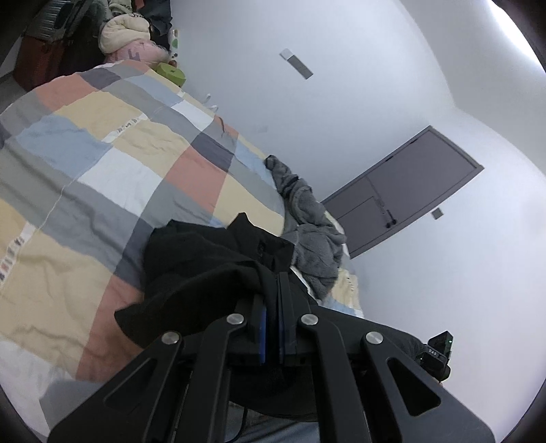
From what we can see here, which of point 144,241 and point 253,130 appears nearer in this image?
point 144,241

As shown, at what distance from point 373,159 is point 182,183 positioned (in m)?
2.16

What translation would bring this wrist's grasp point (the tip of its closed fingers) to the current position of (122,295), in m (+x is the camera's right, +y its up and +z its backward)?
(-0.263, -0.091, -0.157)

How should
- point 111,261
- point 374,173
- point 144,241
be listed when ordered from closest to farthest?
1. point 111,261
2. point 144,241
3. point 374,173

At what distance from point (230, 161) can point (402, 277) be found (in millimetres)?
1436

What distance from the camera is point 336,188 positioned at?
2.37 meters

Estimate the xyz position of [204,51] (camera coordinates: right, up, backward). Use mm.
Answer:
(-570, 1478, -1262)

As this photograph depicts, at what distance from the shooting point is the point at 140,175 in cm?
43.8

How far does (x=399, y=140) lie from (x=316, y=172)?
1053 mm

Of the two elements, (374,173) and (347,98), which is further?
(374,173)

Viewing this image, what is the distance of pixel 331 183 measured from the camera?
7.602 feet

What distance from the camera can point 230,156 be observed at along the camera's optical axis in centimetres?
83.7

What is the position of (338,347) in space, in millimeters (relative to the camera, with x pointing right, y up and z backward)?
(22, -41, -59)

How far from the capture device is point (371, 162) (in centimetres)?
209.4

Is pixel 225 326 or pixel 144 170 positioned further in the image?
pixel 144 170

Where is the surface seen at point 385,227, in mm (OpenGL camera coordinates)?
(1010, -26, -1667)

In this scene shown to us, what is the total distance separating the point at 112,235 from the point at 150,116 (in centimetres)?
47.2

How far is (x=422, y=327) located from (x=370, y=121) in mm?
1896

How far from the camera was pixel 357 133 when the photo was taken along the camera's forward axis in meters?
1.87

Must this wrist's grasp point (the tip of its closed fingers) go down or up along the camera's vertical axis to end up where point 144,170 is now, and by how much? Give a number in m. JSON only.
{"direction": "up", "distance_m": 0.176}

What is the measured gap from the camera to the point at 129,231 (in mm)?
352

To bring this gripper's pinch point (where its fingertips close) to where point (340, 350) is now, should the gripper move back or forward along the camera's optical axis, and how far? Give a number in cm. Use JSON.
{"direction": "back", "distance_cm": 7.3}

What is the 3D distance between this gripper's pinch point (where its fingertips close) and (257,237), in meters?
0.42

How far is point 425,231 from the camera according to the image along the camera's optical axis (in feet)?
4.41

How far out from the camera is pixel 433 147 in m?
1.56

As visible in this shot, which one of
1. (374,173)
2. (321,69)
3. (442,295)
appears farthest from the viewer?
(374,173)

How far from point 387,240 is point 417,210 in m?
0.39
